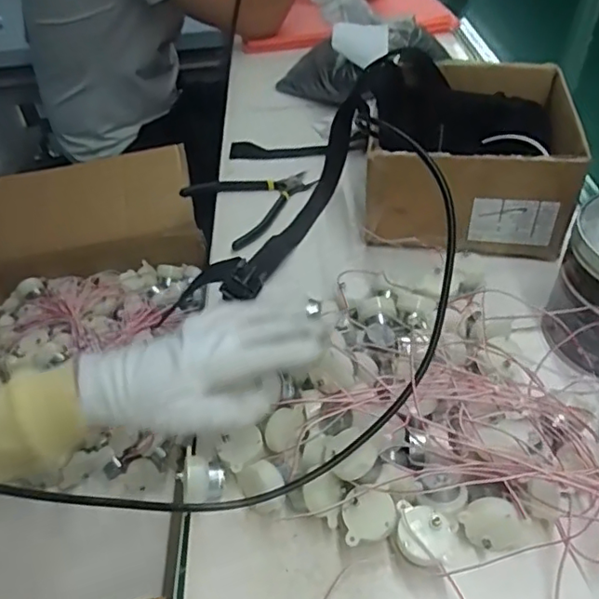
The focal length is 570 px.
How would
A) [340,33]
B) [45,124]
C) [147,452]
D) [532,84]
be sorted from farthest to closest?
[45,124] → [340,33] → [532,84] → [147,452]

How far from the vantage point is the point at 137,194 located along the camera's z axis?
785 millimetres

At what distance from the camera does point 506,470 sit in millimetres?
341

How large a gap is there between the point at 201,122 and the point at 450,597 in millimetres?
995

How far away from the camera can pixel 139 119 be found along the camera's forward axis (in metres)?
1.070

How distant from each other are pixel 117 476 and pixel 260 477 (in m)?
0.248

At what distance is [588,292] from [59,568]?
1.699 feet

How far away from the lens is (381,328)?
458 millimetres

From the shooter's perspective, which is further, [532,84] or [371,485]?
[532,84]

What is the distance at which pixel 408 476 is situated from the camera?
353 millimetres

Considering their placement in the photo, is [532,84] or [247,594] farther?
[532,84]

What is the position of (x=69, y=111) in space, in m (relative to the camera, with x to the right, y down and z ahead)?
(-0.406, -0.328, 1.007)

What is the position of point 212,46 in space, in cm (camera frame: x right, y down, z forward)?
(-22.3, -63.3, 146.2)

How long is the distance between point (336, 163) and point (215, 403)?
390 millimetres

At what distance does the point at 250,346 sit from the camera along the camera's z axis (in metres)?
0.396

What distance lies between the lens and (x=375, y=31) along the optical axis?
0.773 metres

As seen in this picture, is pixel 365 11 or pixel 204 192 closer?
pixel 204 192

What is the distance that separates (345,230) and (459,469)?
31.4 centimetres

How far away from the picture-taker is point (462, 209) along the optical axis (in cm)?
53.1

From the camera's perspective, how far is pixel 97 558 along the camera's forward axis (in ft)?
1.713

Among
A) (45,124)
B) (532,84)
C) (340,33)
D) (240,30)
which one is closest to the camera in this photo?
(532,84)

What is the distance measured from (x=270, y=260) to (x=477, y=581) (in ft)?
1.080

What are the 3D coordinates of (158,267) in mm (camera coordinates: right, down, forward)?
(-174, -38, 697)
